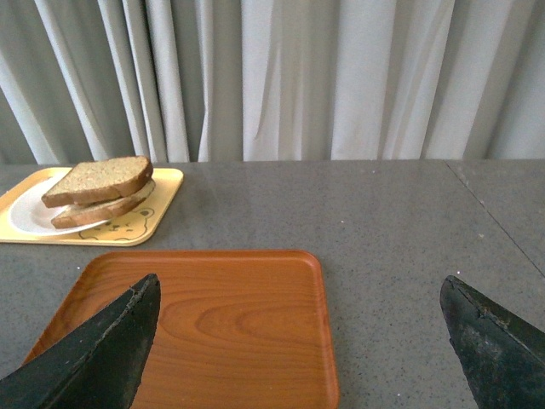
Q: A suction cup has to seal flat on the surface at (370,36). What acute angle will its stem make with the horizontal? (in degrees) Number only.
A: 3
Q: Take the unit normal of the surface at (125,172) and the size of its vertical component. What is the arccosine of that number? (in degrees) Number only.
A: 7
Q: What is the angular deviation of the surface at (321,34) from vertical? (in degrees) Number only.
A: 1
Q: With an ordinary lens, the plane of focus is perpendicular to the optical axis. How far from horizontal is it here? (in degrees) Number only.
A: 56
